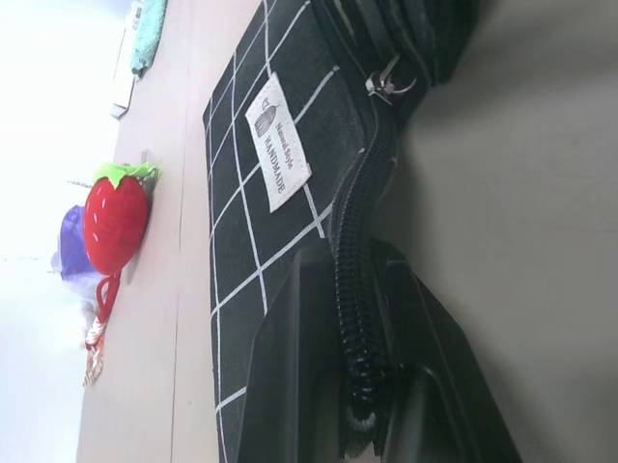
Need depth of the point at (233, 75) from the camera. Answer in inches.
Close to 7.8in.

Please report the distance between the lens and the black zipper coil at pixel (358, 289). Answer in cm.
Somewhere near 6.7cm.

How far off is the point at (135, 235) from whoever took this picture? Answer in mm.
I'd estimate 361mm.

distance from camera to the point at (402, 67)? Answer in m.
0.107m from the camera.

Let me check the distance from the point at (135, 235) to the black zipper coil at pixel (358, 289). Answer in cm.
About 34.1cm, straight-line.

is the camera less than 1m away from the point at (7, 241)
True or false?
True.

